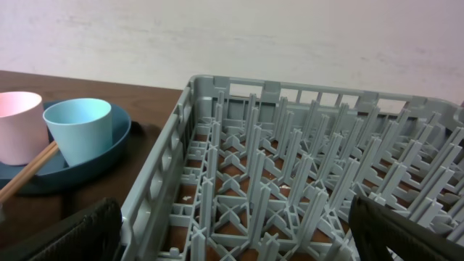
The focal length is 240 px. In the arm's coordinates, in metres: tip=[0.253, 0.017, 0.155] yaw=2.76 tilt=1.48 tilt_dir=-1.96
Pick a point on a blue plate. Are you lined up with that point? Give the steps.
Blue plate: at (56, 177)
Spot straight below the gripper: below the picture
Gap right in the picture ≈ -0.190 m
Gap up in the picture ≈ 0.138 m
Picture right, in the arm's axes = (cos(yaw), sin(yaw)) = (cos(2.76), sin(2.76)) = (-0.928, 0.372)
Picture up, in the arm's axes = (-sin(yaw), cos(yaw)) = (-0.372, -0.928)
Move = gap right * picture right + gap up * picture up = -0.190 * (-0.928, 0.372) + 0.138 * (-0.372, -0.928) = (0.125, -0.199) m
Goal = tip + move = (0.253, 0.017) + (0.125, -0.199) = (0.378, -0.182) m
Length of the move = sqrt(0.125^2 + (-0.199)^2) = 0.235 m
Lined up (within 0.02 m)? 0.235 >= 0.02, so no
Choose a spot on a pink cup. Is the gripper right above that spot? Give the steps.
Pink cup: at (23, 126)
Spot straight below the gripper: below the picture
Gap right in the picture ≈ -0.253 m
Gap up in the picture ≈ 0.187 m
Picture right, in the arm's axes = (cos(yaw), sin(yaw)) = (cos(2.76), sin(2.76)) = (-0.928, 0.372)
Picture up, in the arm's axes = (-sin(yaw), cos(yaw)) = (-0.372, -0.928)
Move = gap right * picture right + gap up * picture up = -0.253 * (-0.928, 0.372) + 0.187 * (-0.372, -0.928) = (0.165, -0.268) m
Goal = tip + move = (0.253, 0.017) + (0.165, -0.268) = (0.418, -0.251) m
Length of the move = sqrt(0.165^2 + (-0.268)^2) = 0.315 m
Lined up (within 0.02 m)? 0.315 >= 0.02, so no
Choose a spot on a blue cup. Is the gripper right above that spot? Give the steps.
Blue cup: at (77, 117)
Spot straight below the gripper: below the picture
Gap right in the picture ≈ -0.206 m
Gap up in the picture ≈ 0.222 m
Picture right, in the arm's axes = (cos(yaw), sin(yaw)) = (cos(2.76), sin(2.76)) = (-0.928, 0.372)
Picture up, in the arm's axes = (-sin(yaw), cos(yaw)) = (-0.372, -0.928)
Move = gap right * picture right + gap up * picture up = -0.206 * (-0.928, 0.372) + 0.222 * (-0.372, -0.928) = (0.109, -0.283) m
Goal = tip + move = (0.253, 0.017) + (0.109, -0.283) = (0.362, -0.266) m
Length of the move = sqrt(0.109^2 + (-0.283)^2) = 0.303 m
Lined up (within 0.02 m)? 0.303 >= 0.02, so no
